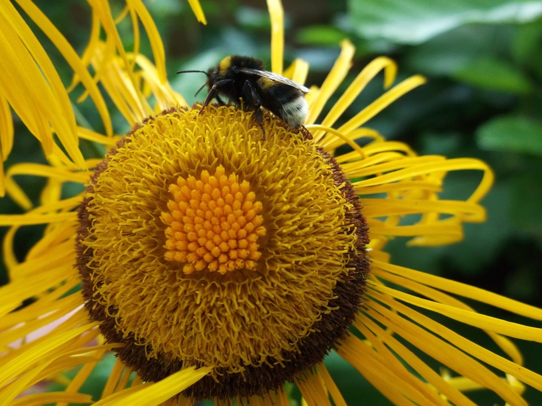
Q1. From the camera's point of view, is the thin yellow petal located at (448, 301) more than 4.4 centimeters away?
[a] Yes
[b] No
A1. a

Q2. From the camera's point of view, is the flower center disc located at (222, 250) more than 20 centimeters away?
[a] No
[b] Yes
A2. a

Q3. From the camera's point of view, is the bumblebee more than 20 centimeters away?
[a] No
[b] Yes
A3. a

Q4. From the camera's point of view, is the spot at pixel (280, 310) more than 4 centimeters away?
[a] No
[b] Yes
A4. b

Q5. From the camera's point of view, is the spot at pixel (335, 237) more than 20 centimeters away?
[a] Yes
[b] No
A5. b

Q6. From the camera's point of view, is the spot at pixel (270, 220) more than 5.3 centimeters away?
[a] No
[b] Yes
A6. b

Q7. need distance the bumblebee located at (256, 90) to the spot at pixel (270, 220)
Measure in cm.
A7. 2.0 centimeters

Q8. At what distance from the camera does the spot at pixel (125, 331) appear?
[a] 9.9 centimeters
[b] 6.5 centimeters
[c] 4.2 centimeters
A8. a

